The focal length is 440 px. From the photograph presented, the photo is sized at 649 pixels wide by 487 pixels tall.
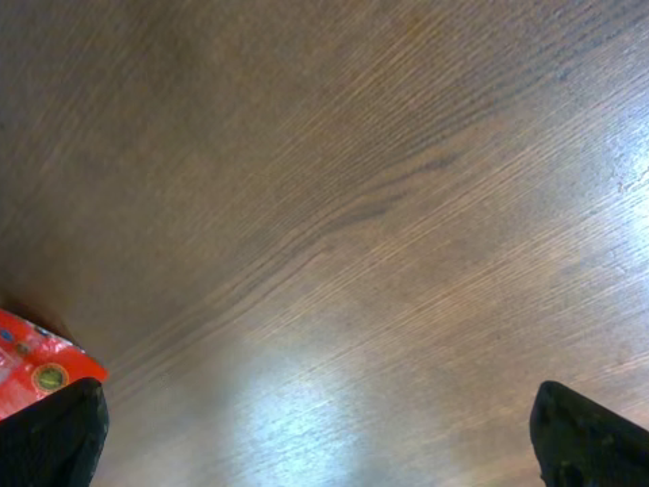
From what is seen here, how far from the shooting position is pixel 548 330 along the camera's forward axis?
296mm

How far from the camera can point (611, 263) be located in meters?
0.269

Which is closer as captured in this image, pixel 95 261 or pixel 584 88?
pixel 584 88

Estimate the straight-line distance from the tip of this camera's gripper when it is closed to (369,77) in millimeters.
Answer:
205

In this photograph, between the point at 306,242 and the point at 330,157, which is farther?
the point at 306,242

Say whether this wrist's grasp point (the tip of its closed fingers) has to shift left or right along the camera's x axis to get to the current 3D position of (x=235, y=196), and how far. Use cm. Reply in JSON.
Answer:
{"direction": "left", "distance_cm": 5.9}

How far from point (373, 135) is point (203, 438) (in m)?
0.328

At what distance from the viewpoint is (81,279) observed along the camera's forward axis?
362mm

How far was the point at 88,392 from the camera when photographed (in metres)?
0.088

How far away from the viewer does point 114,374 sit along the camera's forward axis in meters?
0.403

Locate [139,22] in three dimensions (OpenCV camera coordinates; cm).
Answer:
(-11.3, -13.5, 26.4)

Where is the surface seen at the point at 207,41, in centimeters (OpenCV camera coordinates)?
(-7.0, -12.1, 26.0)

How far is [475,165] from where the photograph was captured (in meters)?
0.260

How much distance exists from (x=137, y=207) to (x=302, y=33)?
0.565 feet

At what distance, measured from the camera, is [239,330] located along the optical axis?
0.349 m

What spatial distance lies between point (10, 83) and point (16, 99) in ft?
0.036

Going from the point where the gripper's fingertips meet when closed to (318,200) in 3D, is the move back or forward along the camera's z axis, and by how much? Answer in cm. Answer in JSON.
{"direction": "forward", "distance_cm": 19.5}

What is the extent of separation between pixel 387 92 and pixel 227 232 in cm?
14.5

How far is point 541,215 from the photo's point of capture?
0.265 meters

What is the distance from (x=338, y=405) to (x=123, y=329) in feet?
0.641

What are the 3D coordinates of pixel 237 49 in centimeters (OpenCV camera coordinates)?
(-5.2, -11.6, 25.9)

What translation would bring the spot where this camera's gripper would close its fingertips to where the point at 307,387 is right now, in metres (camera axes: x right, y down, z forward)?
(-0.012, 0.084, 0.265)

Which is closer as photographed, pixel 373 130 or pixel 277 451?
pixel 373 130

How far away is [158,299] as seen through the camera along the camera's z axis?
1.157ft

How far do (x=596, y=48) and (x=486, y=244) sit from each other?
12.0 centimetres

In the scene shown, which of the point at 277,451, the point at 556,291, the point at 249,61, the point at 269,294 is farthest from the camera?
the point at 277,451

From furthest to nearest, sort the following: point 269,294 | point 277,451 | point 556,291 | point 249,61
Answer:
point 277,451
point 269,294
point 556,291
point 249,61
